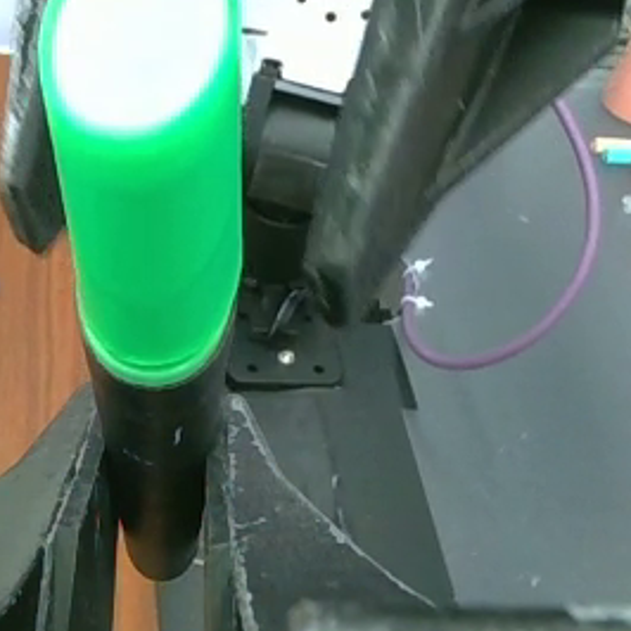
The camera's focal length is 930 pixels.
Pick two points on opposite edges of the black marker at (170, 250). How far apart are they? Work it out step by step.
True size ≈ 1.6 cm
Edge pixels: (72, 250), (240, 250)
Size in pixels = 240 - 72 = 168 px
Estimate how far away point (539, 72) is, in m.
0.14
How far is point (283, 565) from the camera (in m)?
0.08
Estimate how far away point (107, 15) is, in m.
0.07
